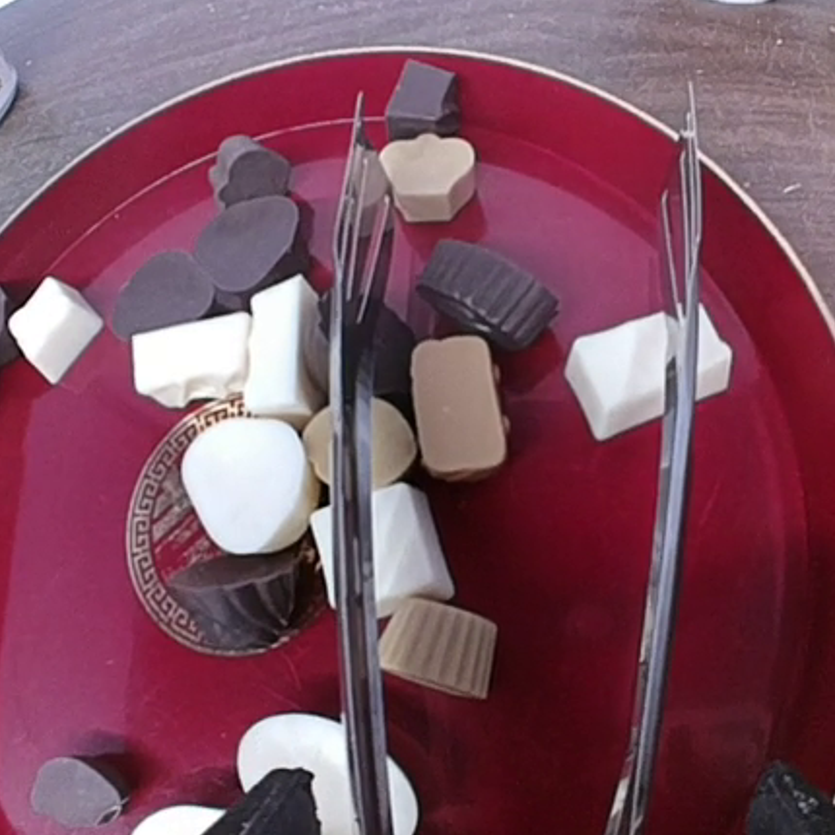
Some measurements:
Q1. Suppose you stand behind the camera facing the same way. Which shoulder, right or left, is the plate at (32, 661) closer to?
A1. Left

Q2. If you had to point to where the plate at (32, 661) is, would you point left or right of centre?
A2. Left

